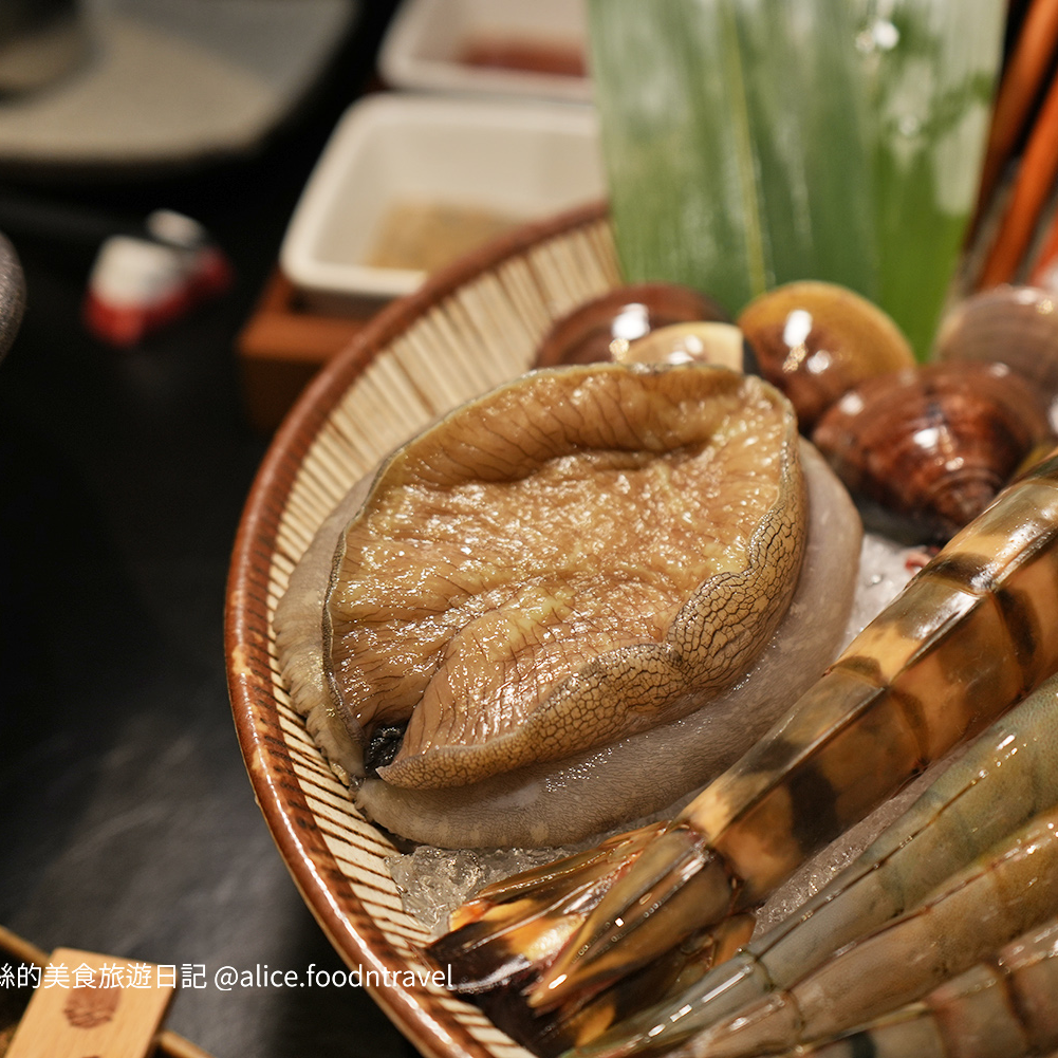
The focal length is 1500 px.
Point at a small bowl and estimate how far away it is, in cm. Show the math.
Location: (432, 177)
Edges: (283, 246), (594, 116)
Apparent span = √((594 − 283)² + (246 − 116)²) = 337 px
Physical span ≈ 8.8 cm
Depth = focal length × physical span / apparent span = 1500 × 8.8 / 337 = 39.2 cm
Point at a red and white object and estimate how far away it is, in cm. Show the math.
Location: (153, 278)
Edges: (87, 322), (210, 240)
Apparent span = √((210 − 87)² + (322 − 240)²) = 148 px
Physical span ≈ 3.7 cm
Depth = focal length × physical span / apparent span = 1500 × 3.7 / 148 = 37.5 cm
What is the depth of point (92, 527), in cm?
33.2
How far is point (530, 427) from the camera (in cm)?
23.6
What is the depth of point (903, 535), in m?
0.263
